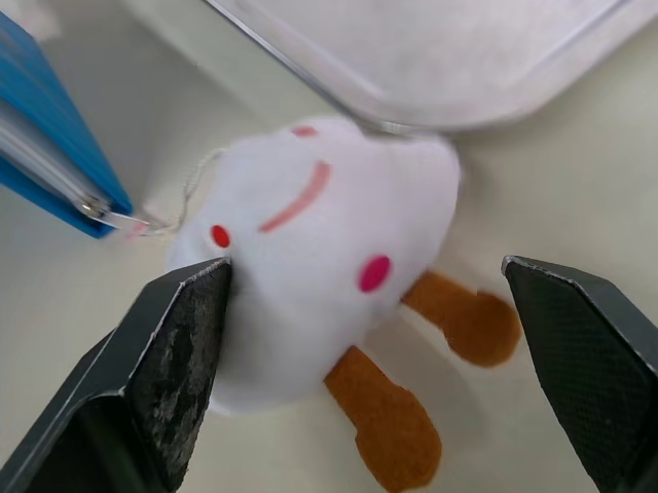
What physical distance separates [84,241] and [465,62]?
0.563ft

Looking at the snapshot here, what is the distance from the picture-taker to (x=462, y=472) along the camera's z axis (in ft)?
0.312

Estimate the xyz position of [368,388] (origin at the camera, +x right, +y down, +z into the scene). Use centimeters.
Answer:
(1.0, 3.6, 10.1)

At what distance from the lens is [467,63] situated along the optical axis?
16.5cm

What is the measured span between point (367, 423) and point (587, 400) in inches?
1.92

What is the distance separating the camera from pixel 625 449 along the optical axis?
2.42 inches

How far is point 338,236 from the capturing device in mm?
87

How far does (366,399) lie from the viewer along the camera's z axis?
0.100 meters

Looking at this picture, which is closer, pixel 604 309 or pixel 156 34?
pixel 604 309

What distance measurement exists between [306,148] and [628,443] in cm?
8.3

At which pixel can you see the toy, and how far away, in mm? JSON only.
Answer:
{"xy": [329, 257], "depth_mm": 86}

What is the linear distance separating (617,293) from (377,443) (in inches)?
2.42

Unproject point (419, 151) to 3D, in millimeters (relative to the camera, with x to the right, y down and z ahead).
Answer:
(23, -24, 104)

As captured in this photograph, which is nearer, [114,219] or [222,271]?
[222,271]

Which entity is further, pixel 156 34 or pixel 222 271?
pixel 156 34

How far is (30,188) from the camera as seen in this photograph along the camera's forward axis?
0.137 meters

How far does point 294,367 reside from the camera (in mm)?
92

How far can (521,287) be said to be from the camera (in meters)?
0.094
